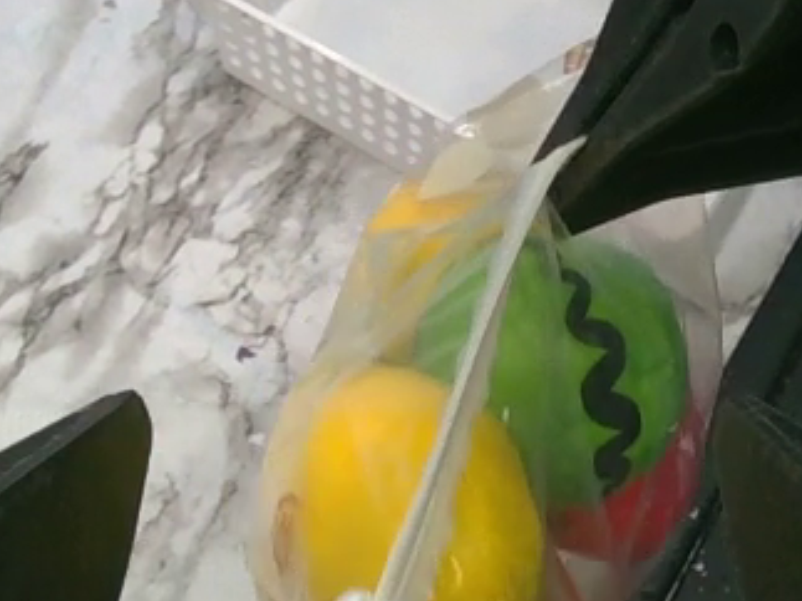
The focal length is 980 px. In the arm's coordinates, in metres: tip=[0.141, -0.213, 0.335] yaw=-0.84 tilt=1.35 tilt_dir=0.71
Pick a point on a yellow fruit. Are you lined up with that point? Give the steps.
Yellow fruit: at (376, 425)
Spot straight below the gripper: (418, 503)
Gap right in the picture: about -0.009 m
Gap up in the picture: about 0.020 m
Picture right, in the arm's axes = (cos(yaw), sin(yaw)) = (cos(-0.84), sin(-0.84)) = (0.667, -0.745)
Picture up, in the arm's axes = (-sin(yaw), cos(yaw)) = (0.745, 0.667)
Move = gap right * picture right + gap up * picture up = -0.009 * (0.667, -0.745) + 0.020 * (0.745, 0.667) = (0.009, 0.020) m
Goal = tip + move = (0.141, -0.213) + (0.009, 0.020) = (0.150, -0.193) m
Distance to move = sqrt(0.009^2 + 0.020^2) = 0.022 m
Lined up (within 0.02 m)? 0.022 >= 0.02, so no
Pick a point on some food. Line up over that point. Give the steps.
Food: at (592, 356)
Spot straight below the gripper: (418, 503)
Gap right in the picture: about 0.045 m
Gap up in the picture: about 0.050 m
Picture right, in the arm's axes = (cos(yaw), sin(yaw)) = (cos(-0.84), sin(-0.84)) = (0.667, -0.745)
Picture up, in the arm's axes = (-sin(yaw), cos(yaw)) = (0.745, 0.667)
Move = gap right * picture right + gap up * picture up = 0.045 * (0.667, -0.745) + 0.050 * (0.745, 0.667) = (0.067, 0.000) m
Goal = tip + move = (0.141, -0.213) + (0.067, 0.000) = (0.208, -0.213) m
Distance to move = sqrt(0.067^2 + 0.000^2) = 0.067 m
Lined up before the move (within 0.02 m)? 0.067 >= 0.02, so no
